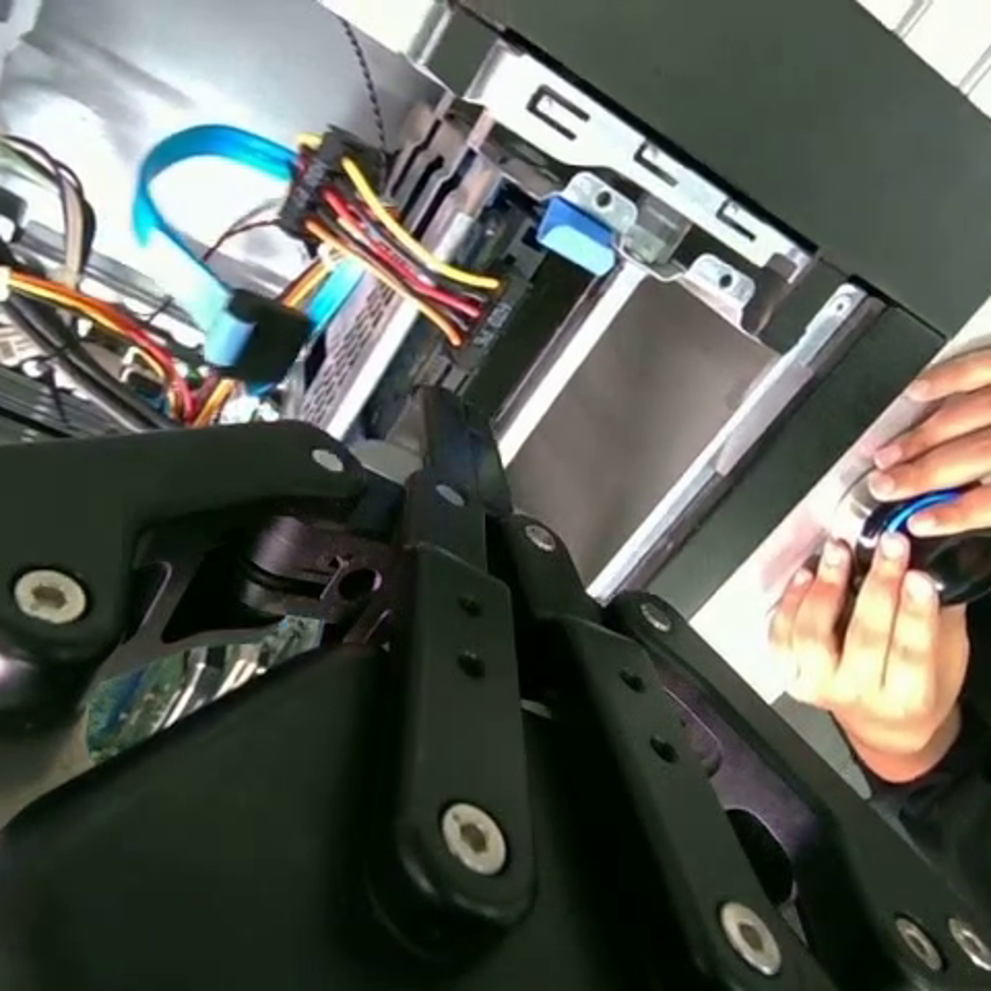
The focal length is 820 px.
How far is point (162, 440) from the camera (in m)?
0.100
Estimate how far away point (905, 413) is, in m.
0.404
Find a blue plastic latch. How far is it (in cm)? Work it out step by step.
Location: (581, 238)
Edges: (544, 218), (616, 258)
Size in the image = √((616 − 544)² + (258 − 218)²) = 82 px
Actual size ≈ 1.8 cm
Depth = focal length × actual size ÷ size in the image = 820 × 1.8 ÷ 82 = 18.0 cm
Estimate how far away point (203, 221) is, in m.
0.325
